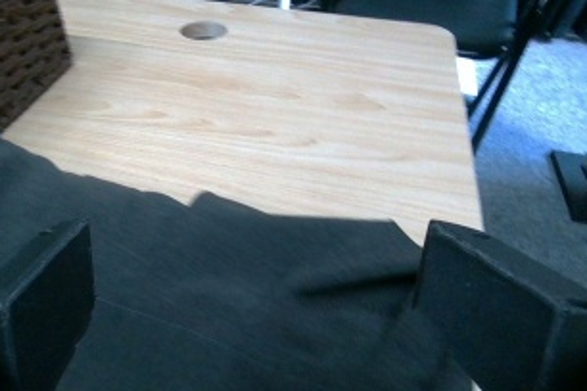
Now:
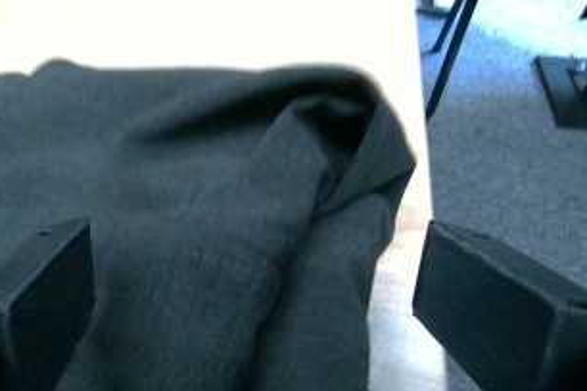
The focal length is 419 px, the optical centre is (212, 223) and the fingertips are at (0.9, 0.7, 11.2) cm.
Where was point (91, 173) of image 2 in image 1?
[250, 306]
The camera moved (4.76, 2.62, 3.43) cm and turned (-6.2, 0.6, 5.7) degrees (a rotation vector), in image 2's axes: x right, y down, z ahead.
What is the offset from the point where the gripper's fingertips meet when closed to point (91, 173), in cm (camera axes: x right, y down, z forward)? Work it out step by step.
Same point in image 1: (250, 306)
Lens distortion: small
Without the rotation = (250, 306) rotated by (6.2, -0.6, -5.7) degrees = (251, 256)
Disparity in x = 251 - 91 = 160 px
Pixels from centre = 251 - 212 = 39 px
Depth = (focal length · move right - pixels from centre · move ahead) / disparity = (419 · 4.76 - 39 · 3.43) / 160 = (1994.44 - 133.77) / 160 = 1860.67 / 160 = 11.6 cm
Right of the camera = (x - centre x) · depth / focal length = (91 - 212) · 11.6 / 419 = -3.3 cm
Down from the camera = (y - centre y) · depth / focal length = (173 - 223) · 11.6 / 419 = -1.4 cm
Offset = (right, down, depth) - fingertips = (-3.3, -1.4, 11.6) - (0.9, 0.7, 11.2) = (-4.2, -2.1, 0.4) cm
If I closed now, would that point be between the fingertips? no
